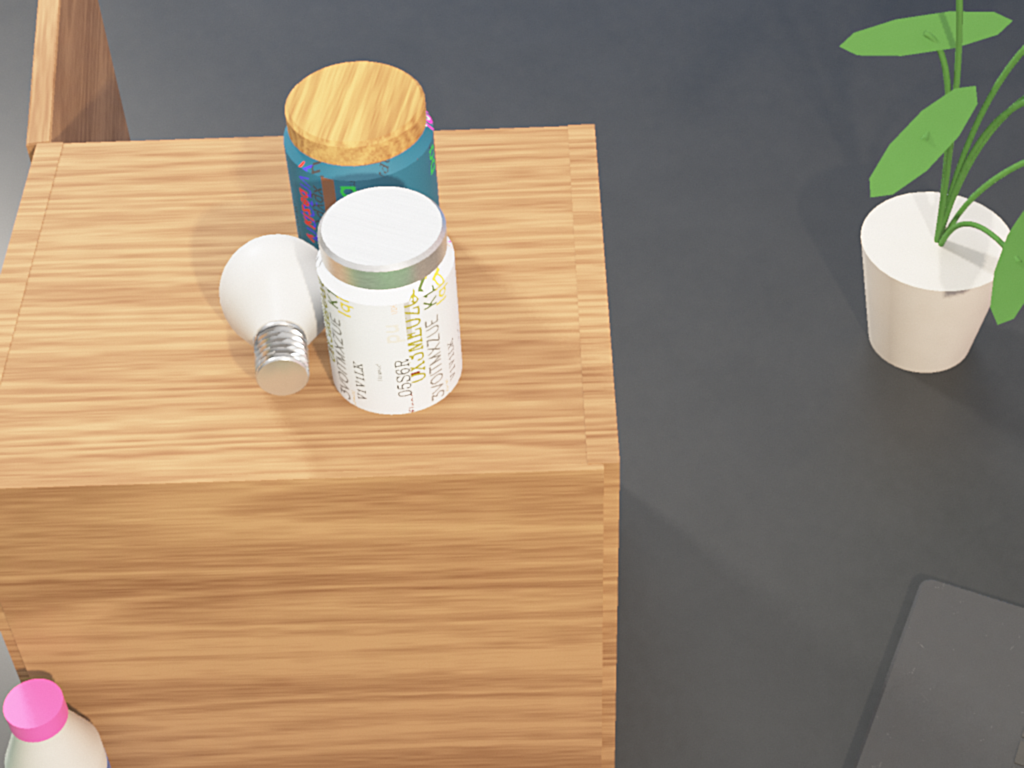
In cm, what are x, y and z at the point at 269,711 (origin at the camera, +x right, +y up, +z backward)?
(-13.1, -17.7, -96.2)

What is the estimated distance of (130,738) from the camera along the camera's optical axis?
97.8 cm

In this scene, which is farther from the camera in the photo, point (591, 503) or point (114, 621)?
point (114, 621)

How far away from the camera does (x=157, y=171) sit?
989 mm

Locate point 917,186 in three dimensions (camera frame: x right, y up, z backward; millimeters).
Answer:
(321, 156, -1406)

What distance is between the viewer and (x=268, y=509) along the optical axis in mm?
841

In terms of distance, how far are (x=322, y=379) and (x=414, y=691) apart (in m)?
0.189

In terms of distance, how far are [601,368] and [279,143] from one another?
0.255 m

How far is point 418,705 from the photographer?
0.959m

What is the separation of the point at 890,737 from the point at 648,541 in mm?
208

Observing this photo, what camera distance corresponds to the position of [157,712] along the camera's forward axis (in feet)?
3.152

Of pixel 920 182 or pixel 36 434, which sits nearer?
pixel 36 434

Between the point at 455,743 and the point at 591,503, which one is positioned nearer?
the point at 591,503

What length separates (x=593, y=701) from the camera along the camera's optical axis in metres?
0.959

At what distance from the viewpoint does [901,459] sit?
3.956 feet

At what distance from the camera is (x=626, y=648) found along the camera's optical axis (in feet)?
3.622

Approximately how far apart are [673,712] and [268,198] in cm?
39.0
